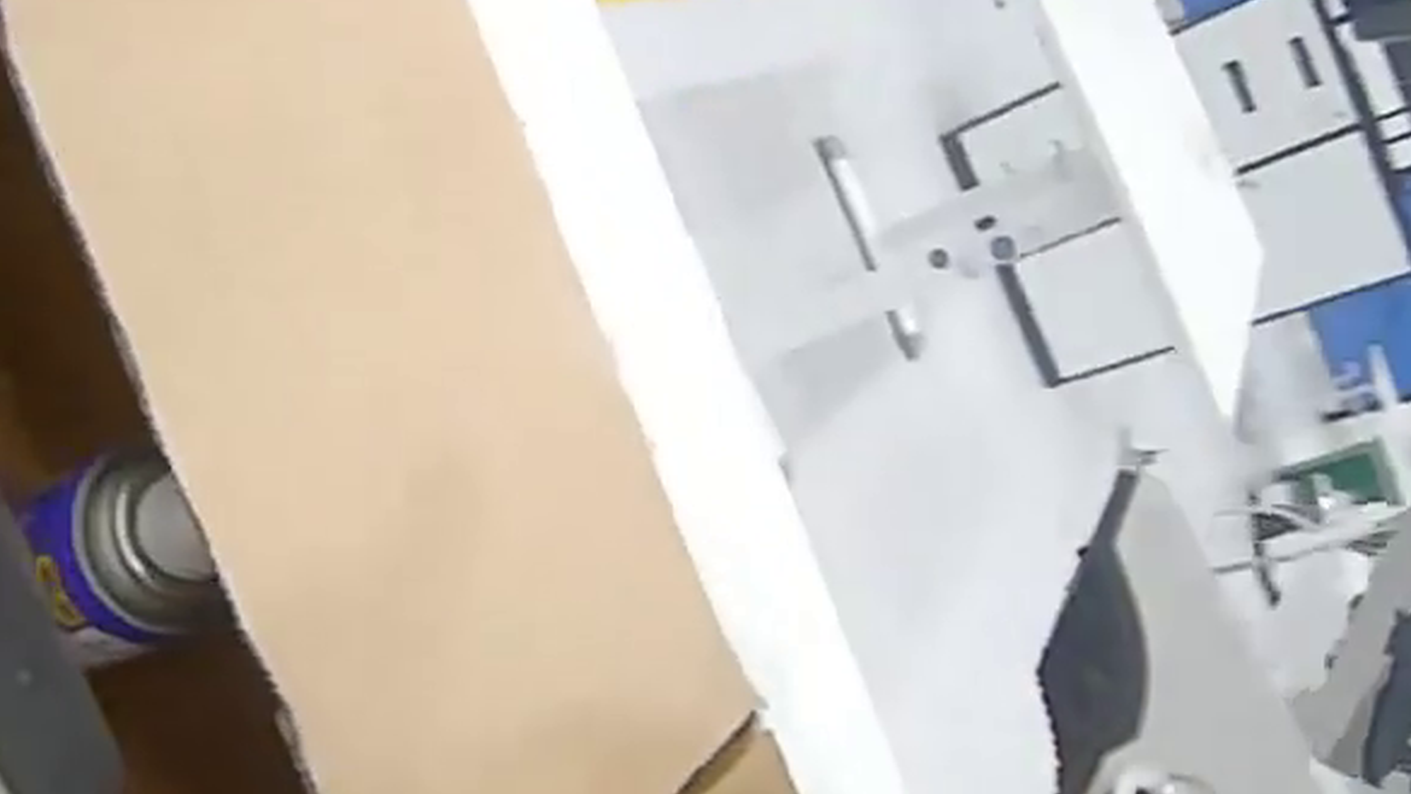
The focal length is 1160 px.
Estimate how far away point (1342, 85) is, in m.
2.379
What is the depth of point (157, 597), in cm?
23.2
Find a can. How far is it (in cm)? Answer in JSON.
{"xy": [126, 573], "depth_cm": 23.0}
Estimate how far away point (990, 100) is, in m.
3.230
